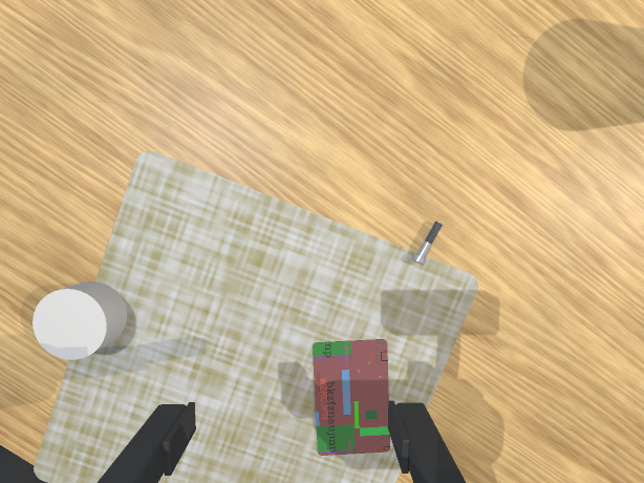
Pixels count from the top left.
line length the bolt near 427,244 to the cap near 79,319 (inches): 9.1
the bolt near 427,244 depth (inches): 9.0
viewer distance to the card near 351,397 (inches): 9.6
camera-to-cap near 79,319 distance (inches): 8.3
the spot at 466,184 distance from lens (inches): 9.2
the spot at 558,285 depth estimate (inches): 9.5
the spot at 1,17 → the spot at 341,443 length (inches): 14.6
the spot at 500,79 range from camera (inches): 9.0
